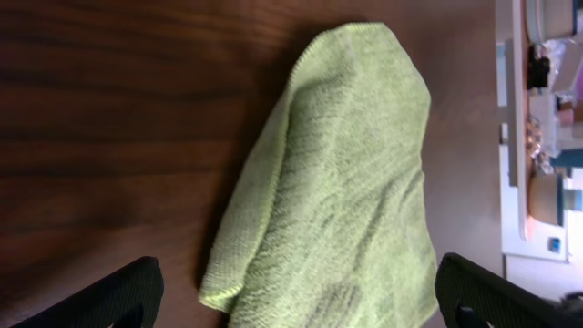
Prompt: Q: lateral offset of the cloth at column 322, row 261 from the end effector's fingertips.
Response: 2.0 centimeters to the right.

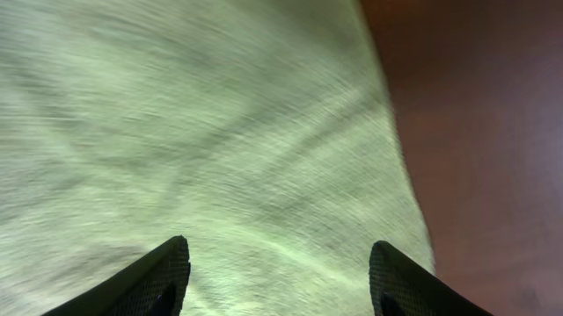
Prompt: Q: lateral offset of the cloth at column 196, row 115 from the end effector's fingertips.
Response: 4.0 centimeters to the left.

